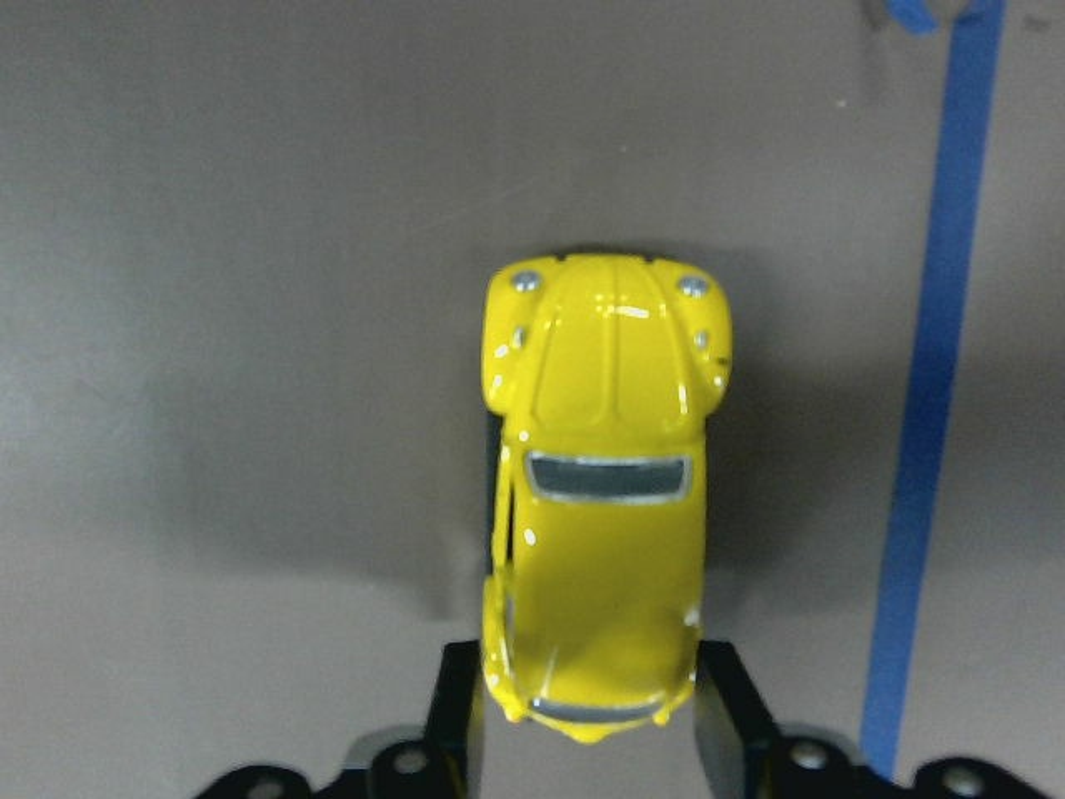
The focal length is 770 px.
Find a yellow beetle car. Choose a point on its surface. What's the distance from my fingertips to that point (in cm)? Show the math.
Where the fingertips would meet: pixel (596, 679), depth ≈ 16.0 cm
Yellow beetle car: pixel (598, 485), depth ≈ 13.6 cm
Ahead = object depth - fingertip depth = 13.6 - 16.0 = -2.4 cm
Right of the fingertips ≈ -0.1 cm
Down from the fingertips ≈ -4.3 cm
Total distance = √(ahead² + right² + down²) = √((-2.4)² + (-0.1)² + (-4.3)²) = 4.9 cm
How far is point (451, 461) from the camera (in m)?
0.173
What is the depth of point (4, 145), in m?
0.154
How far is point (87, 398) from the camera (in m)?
0.168
